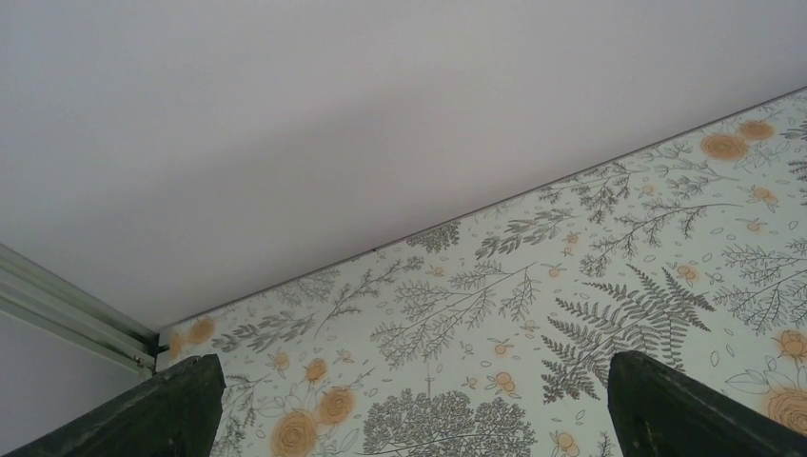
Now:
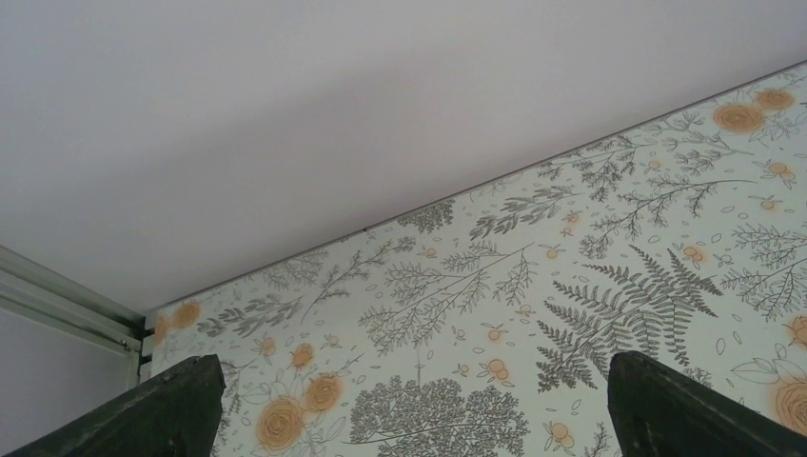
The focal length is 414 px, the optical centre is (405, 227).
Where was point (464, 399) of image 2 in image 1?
[473, 410]
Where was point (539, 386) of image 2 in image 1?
[544, 397]
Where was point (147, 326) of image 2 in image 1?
[161, 342]
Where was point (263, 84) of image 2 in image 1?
[287, 112]
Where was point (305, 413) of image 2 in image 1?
[319, 425]
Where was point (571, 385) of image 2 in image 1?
[575, 396]
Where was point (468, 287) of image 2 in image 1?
[475, 303]
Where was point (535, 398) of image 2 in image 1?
[541, 409]
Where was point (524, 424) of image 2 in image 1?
[531, 434]
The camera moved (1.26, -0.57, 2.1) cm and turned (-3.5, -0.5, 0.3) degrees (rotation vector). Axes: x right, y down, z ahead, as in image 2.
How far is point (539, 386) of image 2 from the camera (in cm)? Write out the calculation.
Same point in image 1: (544, 397)
Lens distortion: small
Corrected for the turn = (544, 397) rotated by (3.5, 0.5, -0.3) degrees = (546, 368)
Shift in y = 368 − 386 = -18 px
Pixels from centre = 368 − 227 = 141 px
Depth = (focal length × move down − pixels from centre × move ahead) ÷ shift = (414 × (-0.57) − 141 × 2.1) ÷ (-18) = (-235.98 − 296.1) ÷ (-18) = -532.08 ÷ (-18) = 29.6 cm
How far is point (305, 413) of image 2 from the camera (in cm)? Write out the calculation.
Same point in image 1: (319, 425)
Lens distortion: small
Corrected for the turn = (319, 425) rotated by (3.5, 0.5, -0.3) degrees = (326, 395)
Shift in x = 326 − 305 = 21 px
Pixels from centre = 326 − 405 = -79 px
Depth = (focal length × move right − pixels from centre × move ahead) ÷ shift = (414 × 1.26 − (-79) × 2.1) ÷ 21 = (521.64 − (-165.9)) ÷ 21 = 687.54 ÷ 21 = 32.7 cm
